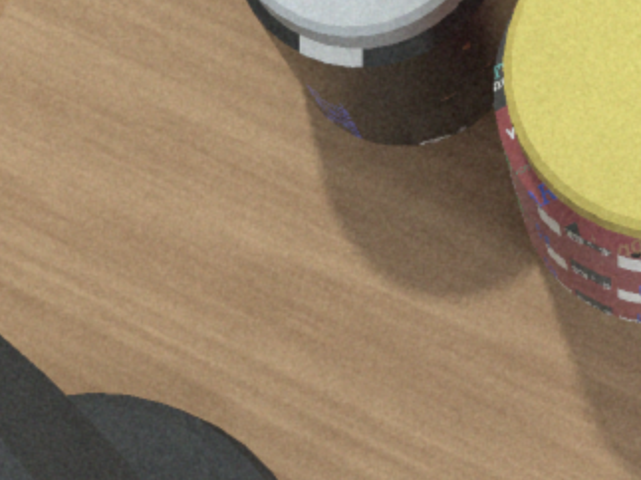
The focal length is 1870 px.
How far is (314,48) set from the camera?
0.484 m

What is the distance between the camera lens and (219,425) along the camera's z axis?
57.3 centimetres

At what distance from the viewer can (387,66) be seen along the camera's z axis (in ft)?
1.590

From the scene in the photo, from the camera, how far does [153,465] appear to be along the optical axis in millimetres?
538

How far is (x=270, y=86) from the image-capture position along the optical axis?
589 mm

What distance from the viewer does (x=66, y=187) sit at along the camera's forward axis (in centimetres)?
59.4

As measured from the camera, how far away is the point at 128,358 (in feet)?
1.907

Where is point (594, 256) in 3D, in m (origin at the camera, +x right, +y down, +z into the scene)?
(0.068, 0.004, 0.462)

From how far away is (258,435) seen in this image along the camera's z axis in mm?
570

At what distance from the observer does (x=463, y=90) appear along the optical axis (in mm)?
531
